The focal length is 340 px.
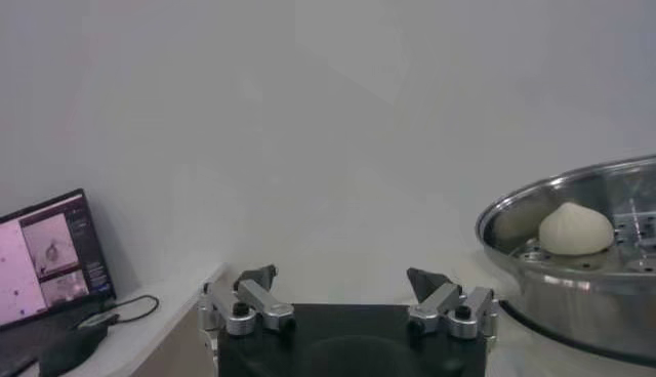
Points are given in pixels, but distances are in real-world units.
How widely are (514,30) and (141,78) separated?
0.74 m

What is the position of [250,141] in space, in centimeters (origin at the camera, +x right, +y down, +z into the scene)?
(-16.5, -10.0, 70.3)

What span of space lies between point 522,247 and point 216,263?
59.9 cm

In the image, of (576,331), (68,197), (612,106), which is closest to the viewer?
(576,331)

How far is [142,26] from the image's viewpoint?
2.254 ft

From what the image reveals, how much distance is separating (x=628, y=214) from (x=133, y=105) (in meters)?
0.88

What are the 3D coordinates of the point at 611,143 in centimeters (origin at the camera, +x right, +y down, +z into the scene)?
(52.6, -8.6, 62.2)

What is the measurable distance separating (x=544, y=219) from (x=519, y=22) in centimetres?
38.4

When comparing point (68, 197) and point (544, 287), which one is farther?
point (68, 197)

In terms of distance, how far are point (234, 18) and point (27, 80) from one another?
0.49 m

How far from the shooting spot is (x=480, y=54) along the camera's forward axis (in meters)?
0.62

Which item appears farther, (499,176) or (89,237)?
(89,237)

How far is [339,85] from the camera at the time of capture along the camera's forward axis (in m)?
0.66

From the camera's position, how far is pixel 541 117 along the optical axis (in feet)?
2.06

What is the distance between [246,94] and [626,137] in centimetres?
73.0

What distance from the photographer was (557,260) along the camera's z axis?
0.41m

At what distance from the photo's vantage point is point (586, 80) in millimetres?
608

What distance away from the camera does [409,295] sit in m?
0.72

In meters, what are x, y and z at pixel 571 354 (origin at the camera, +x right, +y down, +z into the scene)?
(0.202, 0.138, 0.278)

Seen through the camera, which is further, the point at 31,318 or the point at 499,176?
the point at 31,318

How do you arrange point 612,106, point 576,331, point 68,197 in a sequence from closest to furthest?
point 576,331 < point 612,106 < point 68,197

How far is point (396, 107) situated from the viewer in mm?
659

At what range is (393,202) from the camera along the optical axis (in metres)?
0.69
